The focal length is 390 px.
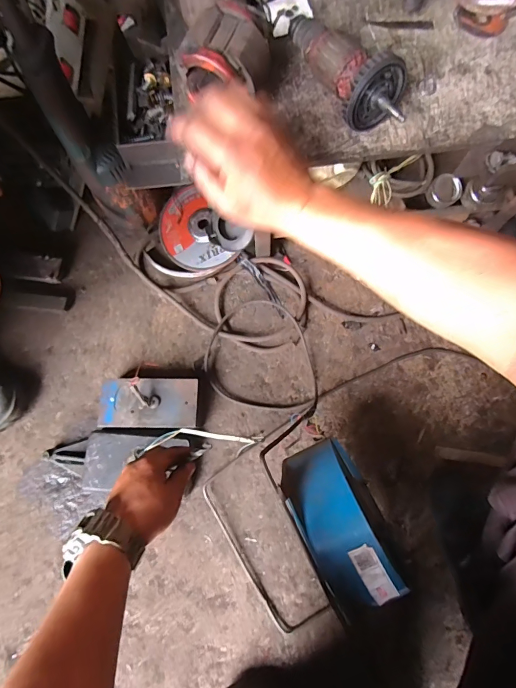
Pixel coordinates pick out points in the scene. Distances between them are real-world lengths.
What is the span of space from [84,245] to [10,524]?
50.6cm

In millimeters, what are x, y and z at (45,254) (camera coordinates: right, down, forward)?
(-397, -168, 733)

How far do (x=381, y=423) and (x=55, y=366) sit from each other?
0.592 meters

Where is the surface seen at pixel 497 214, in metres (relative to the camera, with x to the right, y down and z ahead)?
(0.428, -0.231, 0.693)

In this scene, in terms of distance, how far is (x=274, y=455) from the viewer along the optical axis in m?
0.674

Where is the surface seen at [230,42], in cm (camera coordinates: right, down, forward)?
(-2.8, -30.7, 39.4)

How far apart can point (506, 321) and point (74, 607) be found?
41.3cm

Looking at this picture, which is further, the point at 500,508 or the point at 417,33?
the point at 417,33

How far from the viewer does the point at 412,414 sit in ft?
2.223

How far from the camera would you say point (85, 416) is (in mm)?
692

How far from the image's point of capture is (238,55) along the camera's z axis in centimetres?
39.1

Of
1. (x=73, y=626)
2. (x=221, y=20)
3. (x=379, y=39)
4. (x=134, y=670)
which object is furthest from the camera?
(x=134, y=670)

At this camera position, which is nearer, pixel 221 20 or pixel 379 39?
pixel 221 20

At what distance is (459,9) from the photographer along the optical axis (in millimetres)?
491

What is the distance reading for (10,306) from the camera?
70.6 centimetres

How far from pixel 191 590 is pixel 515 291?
626 mm

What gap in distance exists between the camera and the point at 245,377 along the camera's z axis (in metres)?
0.704

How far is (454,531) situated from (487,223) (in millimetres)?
552

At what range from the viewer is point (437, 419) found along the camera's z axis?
675 mm

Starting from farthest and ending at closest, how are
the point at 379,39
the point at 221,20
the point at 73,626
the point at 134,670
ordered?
1. the point at 134,670
2. the point at 379,39
3. the point at 221,20
4. the point at 73,626

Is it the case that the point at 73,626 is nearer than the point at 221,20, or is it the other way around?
the point at 73,626

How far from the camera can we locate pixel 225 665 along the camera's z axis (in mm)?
603

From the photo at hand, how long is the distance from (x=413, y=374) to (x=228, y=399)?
1.089 ft
